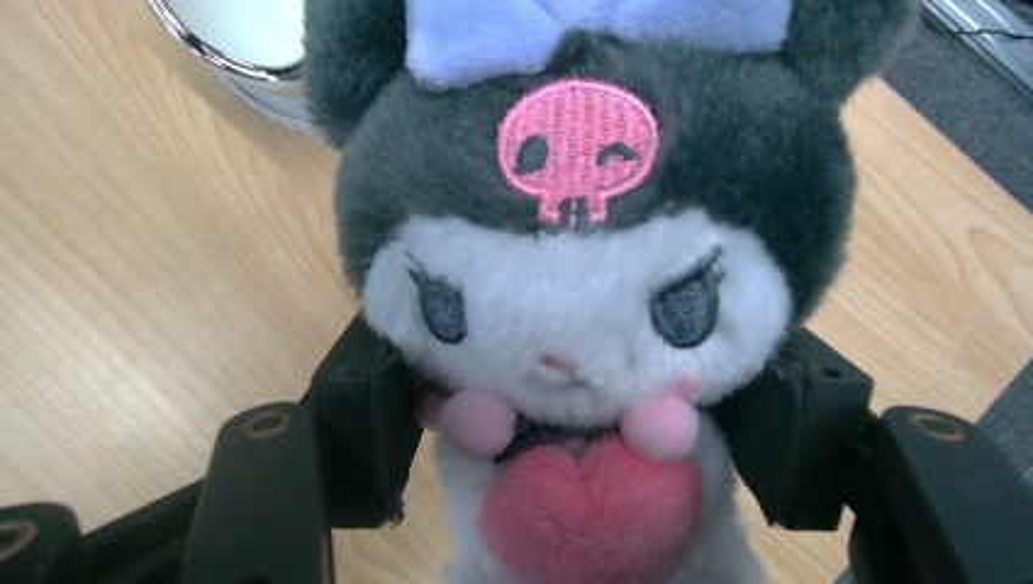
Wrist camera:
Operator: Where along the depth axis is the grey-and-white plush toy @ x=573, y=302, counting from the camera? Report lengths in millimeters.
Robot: From where the picture was taken, the grey-and-white plush toy @ x=573, y=302 is about 67 mm away.
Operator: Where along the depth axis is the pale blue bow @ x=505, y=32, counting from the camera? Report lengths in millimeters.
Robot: From where the picture was taken, the pale blue bow @ x=505, y=32 is about 60 mm away.
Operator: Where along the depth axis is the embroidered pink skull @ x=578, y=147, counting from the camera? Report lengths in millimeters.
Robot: From where the picture was taken, the embroidered pink skull @ x=578, y=147 is about 62 mm away.
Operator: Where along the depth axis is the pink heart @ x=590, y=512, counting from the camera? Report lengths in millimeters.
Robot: From where the picture was taken, the pink heart @ x=590, y=512 is about 70 mm away.
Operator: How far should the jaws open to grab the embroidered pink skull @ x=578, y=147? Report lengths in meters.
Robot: The physical width of the embroidered pink skull @ x=578, y=147 comes out to 0.016 m.
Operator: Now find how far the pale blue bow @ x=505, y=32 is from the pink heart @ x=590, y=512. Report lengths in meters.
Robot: Measured point to point, the pink heart @ x=590, y=512 and the pale blue bow @ x=505, y=32 are 0.061 m apart.
